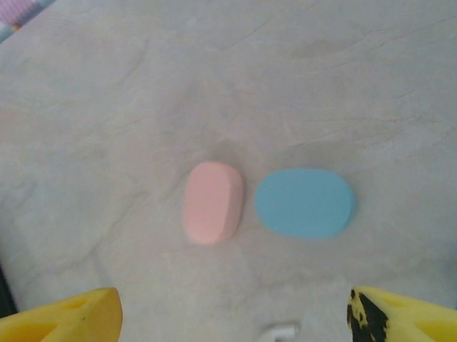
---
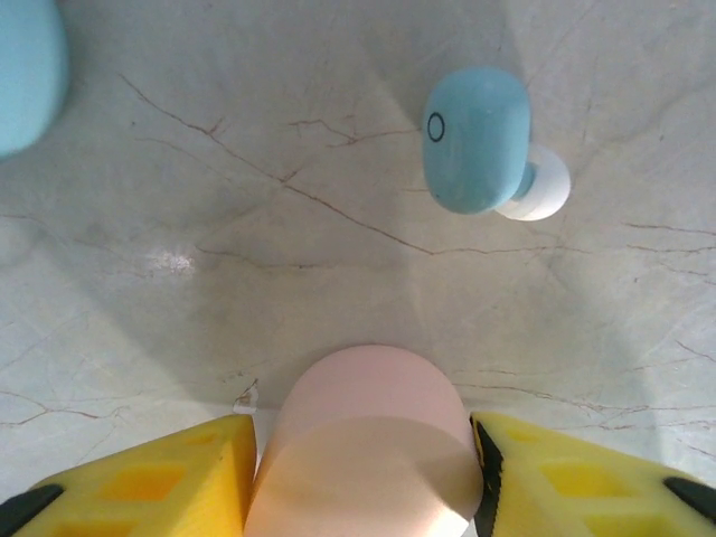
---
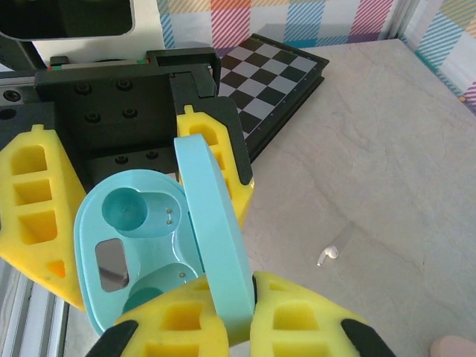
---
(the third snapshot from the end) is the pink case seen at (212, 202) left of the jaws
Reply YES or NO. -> YES.
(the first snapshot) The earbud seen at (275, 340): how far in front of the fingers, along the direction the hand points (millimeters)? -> 73 mm.
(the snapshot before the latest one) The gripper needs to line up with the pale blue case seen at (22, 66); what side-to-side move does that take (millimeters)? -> 45 mm left.
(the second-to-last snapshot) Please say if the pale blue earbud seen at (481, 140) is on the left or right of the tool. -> Right.
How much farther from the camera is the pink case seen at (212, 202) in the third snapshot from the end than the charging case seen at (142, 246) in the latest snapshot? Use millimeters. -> 119 mm.
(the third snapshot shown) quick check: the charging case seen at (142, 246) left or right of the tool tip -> Left.
